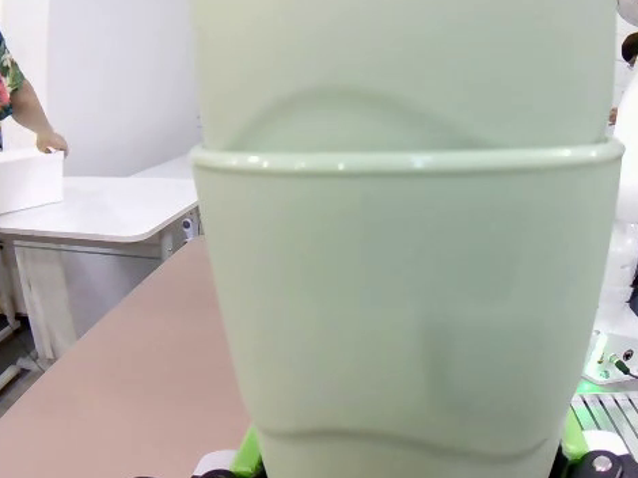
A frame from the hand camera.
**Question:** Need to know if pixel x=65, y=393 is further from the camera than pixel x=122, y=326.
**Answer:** no

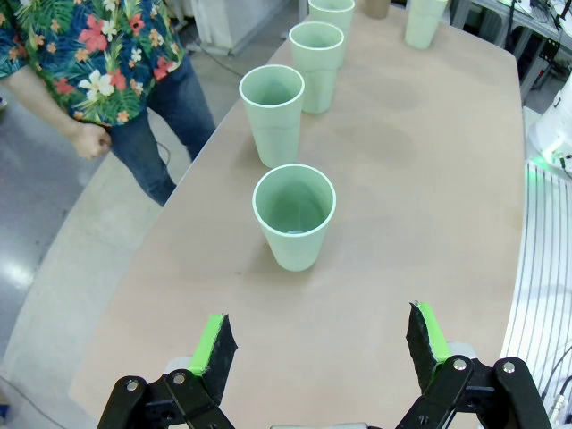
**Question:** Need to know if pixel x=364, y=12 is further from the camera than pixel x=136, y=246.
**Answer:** no

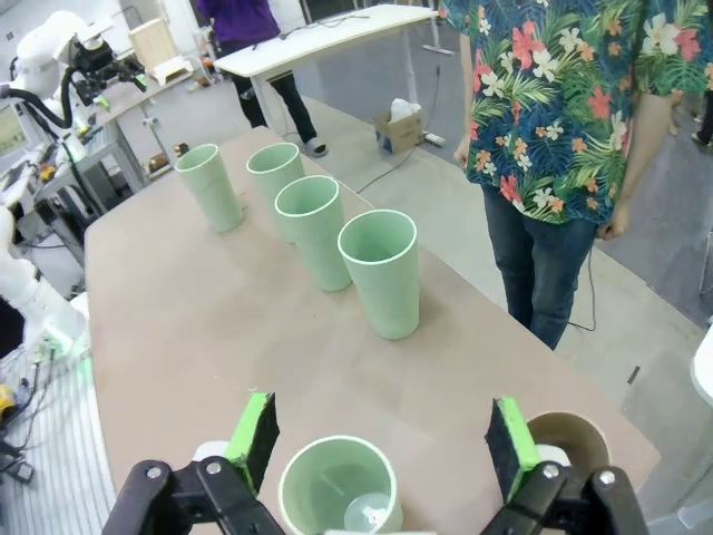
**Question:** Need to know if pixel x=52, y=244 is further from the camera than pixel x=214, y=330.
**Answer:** yes

